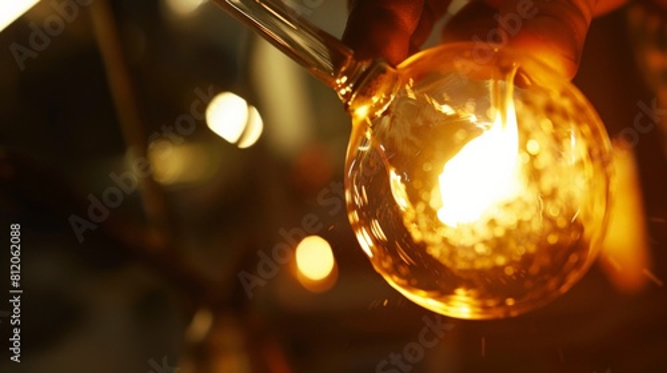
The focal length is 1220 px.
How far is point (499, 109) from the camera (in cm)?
35.6
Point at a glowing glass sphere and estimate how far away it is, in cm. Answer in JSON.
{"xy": [479, 183], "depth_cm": 35.8}
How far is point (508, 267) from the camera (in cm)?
35.8
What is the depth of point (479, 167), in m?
0.357
